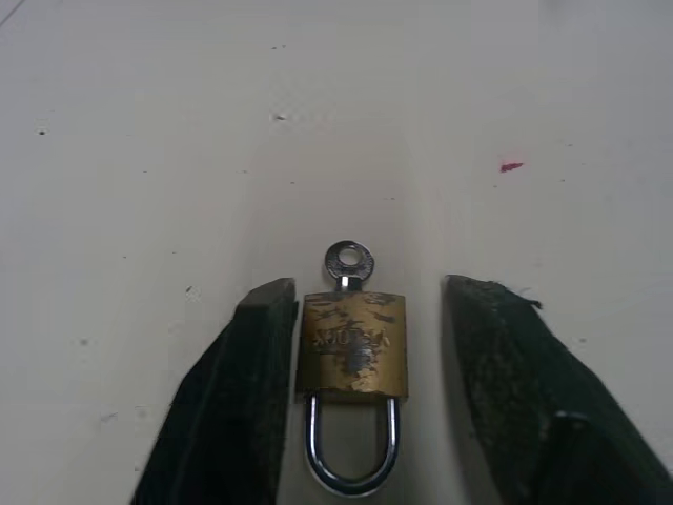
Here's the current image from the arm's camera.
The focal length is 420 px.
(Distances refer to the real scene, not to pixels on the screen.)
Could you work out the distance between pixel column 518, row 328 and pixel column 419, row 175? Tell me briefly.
Approximately 6.1 centimeters.
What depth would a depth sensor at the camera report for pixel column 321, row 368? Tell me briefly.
Somewhere near 8.7 centimeters.
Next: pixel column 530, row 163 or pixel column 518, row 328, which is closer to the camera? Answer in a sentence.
I'd say pixel column 518, row 328.
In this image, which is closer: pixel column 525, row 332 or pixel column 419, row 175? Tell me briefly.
Should be pixel column 525, row 332.
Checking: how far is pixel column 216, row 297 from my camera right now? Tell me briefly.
Estimated at 10.7 centimeters.
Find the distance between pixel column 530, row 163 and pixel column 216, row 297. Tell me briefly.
approx 9.7 centimeters
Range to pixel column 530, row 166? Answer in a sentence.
The depth is 12.1 centimeters.
